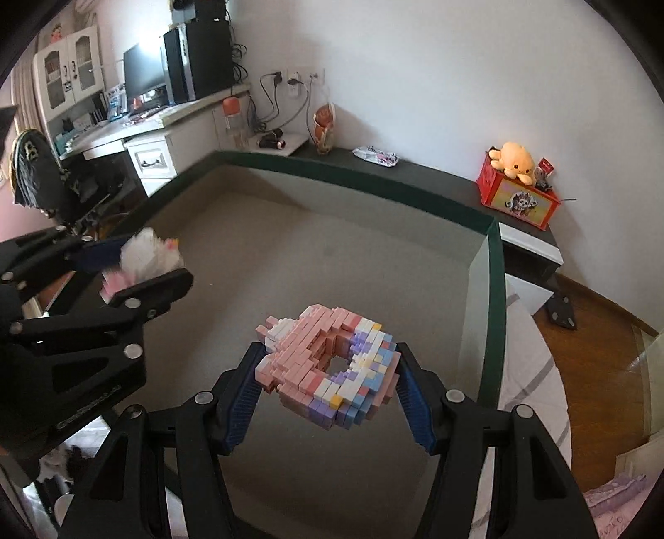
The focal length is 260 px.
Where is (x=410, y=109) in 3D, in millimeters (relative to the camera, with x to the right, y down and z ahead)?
(337, -708, 818)

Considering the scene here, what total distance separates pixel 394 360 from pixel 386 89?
108.3 cm

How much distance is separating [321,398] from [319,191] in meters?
0.18

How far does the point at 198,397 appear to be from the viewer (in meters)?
0.07

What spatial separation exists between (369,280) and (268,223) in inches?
4.29

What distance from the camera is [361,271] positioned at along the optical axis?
0.20 m

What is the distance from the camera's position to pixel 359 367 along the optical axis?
9.2 cm

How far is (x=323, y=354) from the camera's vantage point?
0.368 ft

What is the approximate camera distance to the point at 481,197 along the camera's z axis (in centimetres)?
85.5

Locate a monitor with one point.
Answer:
(141, 83)

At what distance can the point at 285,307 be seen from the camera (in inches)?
6.94

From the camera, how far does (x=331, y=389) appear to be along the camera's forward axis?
3.37 inches

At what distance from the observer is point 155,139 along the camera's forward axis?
2.121 feet

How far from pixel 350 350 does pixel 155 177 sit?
1102 millimetres

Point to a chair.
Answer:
(37, 174)

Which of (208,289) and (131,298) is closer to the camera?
(131,298)

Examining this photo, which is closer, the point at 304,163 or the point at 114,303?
the point at 114,303

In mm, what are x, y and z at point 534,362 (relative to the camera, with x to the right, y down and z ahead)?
(162, 61, 145)

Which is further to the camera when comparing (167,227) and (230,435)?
(167,227)
